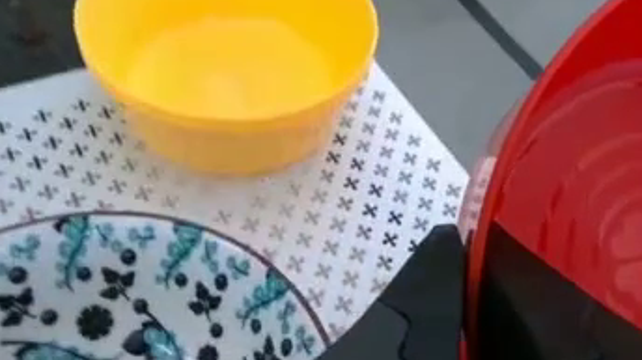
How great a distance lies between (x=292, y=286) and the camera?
16.7 centimetres

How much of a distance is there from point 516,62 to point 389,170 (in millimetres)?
1681

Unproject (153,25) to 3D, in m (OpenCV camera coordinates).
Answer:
(-0.074, -0.070, 0.277)

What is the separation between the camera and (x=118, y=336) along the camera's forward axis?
0.629 ft

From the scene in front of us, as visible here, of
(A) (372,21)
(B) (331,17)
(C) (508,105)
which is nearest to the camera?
(A) (372,21)

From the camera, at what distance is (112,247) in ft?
0.583

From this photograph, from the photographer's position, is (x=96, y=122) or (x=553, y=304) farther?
(x=96, y=122)

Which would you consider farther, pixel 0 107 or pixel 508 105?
pixel 508 105

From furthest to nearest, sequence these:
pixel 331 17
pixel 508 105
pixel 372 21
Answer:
pixel 508 105
pixel 331 17
pixel 372 21

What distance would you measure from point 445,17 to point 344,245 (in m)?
1.799

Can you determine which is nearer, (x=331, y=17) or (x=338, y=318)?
(x=338, y=318)

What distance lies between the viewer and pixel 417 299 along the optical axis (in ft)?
0.242

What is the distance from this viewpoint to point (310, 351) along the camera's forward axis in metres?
0.160

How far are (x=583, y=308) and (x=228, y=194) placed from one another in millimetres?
201

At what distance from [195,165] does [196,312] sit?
0.081m

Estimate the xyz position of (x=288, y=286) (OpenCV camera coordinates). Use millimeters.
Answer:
(-8, 28, 167)

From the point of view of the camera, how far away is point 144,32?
27.3cm

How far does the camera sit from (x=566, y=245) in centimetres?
13.1

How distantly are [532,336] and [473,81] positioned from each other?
176.1cm

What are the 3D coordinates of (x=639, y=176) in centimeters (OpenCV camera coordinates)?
(7.4, -0.1, 13.2)

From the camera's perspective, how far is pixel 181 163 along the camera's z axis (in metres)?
0.257

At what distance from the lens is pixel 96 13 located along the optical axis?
244 mm

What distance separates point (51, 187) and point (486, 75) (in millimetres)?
1654
